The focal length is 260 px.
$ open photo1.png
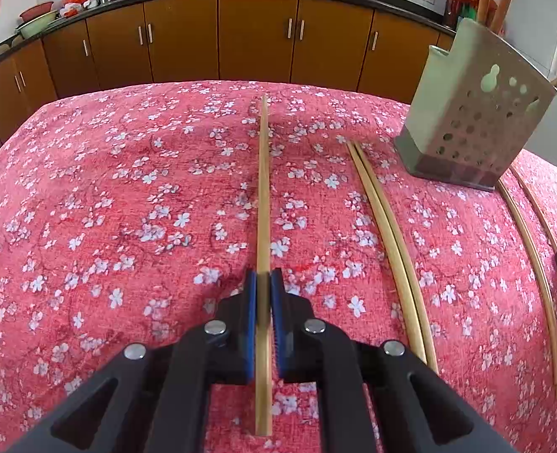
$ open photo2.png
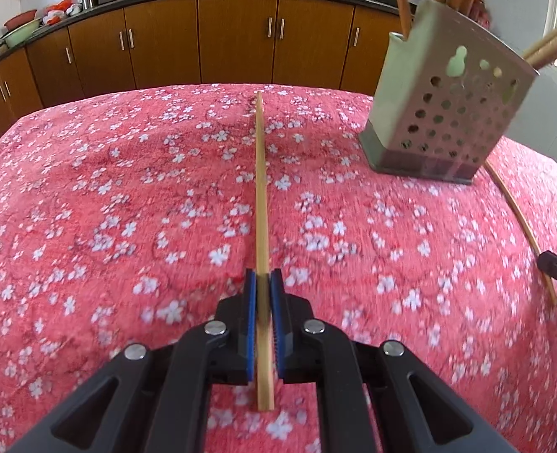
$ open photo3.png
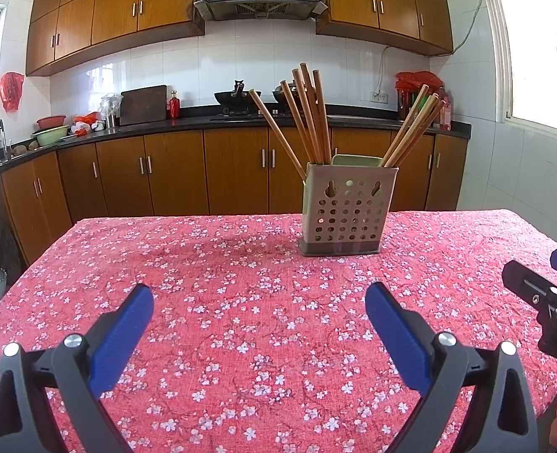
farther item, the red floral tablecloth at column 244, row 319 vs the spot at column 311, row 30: the spot at column 311, row 30
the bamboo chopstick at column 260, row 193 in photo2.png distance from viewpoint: 161 millimeters
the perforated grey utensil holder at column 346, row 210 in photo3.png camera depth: 368 millimeters
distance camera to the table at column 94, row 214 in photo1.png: 142 millimeters
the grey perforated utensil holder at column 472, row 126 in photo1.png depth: 155 millimeters
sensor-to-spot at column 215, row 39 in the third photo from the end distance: 1006 millimeters
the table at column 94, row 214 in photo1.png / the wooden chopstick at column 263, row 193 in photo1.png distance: 117 millimeters
